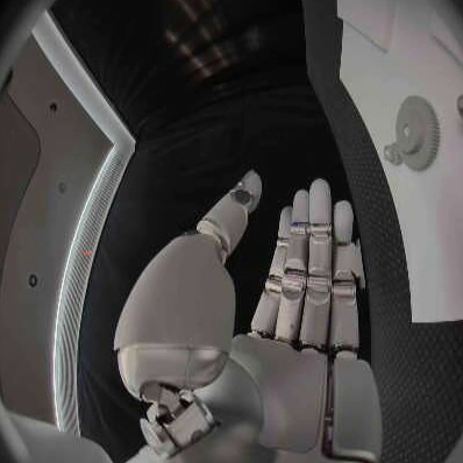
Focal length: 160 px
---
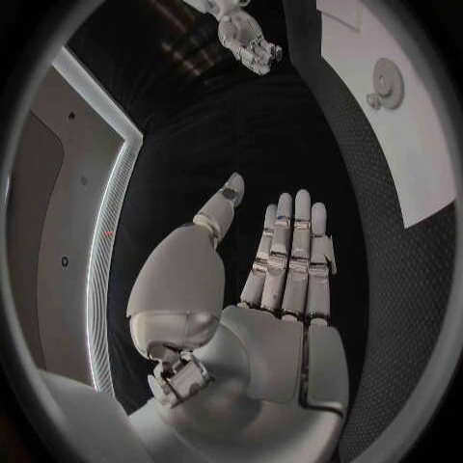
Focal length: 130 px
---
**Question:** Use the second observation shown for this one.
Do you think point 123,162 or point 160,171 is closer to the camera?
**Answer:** point 160,171

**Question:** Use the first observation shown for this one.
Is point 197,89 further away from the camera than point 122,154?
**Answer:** No.

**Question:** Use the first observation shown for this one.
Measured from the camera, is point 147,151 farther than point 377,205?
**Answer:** Yes.

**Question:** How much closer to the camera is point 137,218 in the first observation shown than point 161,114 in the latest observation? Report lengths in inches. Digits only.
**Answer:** 11.8

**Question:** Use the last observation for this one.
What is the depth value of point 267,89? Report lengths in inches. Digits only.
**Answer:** 27.5

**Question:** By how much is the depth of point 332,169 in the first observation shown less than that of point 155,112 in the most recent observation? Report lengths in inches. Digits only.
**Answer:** 29.9

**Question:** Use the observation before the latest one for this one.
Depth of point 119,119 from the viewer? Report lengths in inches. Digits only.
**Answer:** 50.3

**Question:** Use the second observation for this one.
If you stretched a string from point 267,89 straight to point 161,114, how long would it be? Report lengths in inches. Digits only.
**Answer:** 53.2

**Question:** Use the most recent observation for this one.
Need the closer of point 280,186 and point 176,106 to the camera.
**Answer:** point 280,186

